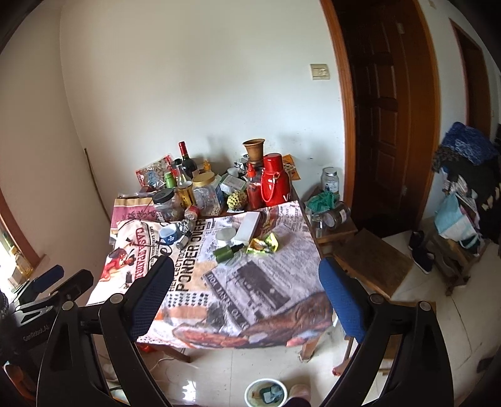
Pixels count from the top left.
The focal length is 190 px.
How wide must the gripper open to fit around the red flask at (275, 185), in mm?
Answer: 96 millimeters.
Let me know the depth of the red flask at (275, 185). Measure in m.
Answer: 0.635 meters.
